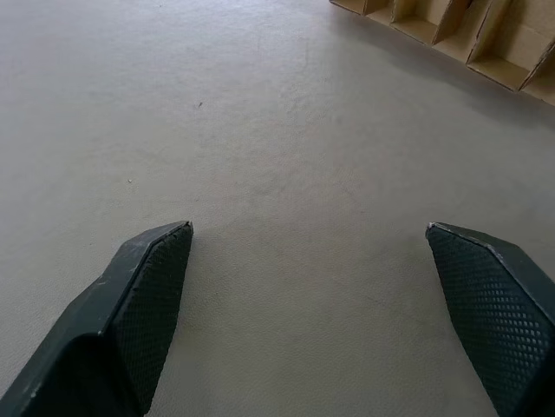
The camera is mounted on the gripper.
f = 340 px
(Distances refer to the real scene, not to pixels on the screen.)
**Give me the direct distance from the spot at pixel (x=359, y=94) to the spot at pixel (x=308, y=400). Round it.**
0.12m.

**I'd like to know which is nearer the camera: the spot at pixel (x=359, y=94) or the spot at pixel (x=332, y=349).**
The spot at pixel (x=332, y=349).

**What depth would a depth sensor at the camera report for the spot at pixel (x=452, y=48)? Round it.**
0.15m.

**does the camera sit more than 0.1m from the spot at pixel (x=427, y=103)
Yes or no?**
Yes.

**What is the distance between the camera and the spot at pixel (x=264, y=188)? Round it.**
0.12m.

**The spot at pixel (x=308, y=400) — depth? Round it.**
0.08m.

**Tell me how far into the scene the spot at pixel (x=250, y=322) sits, measured from the camera. Round it.**
0.09m.

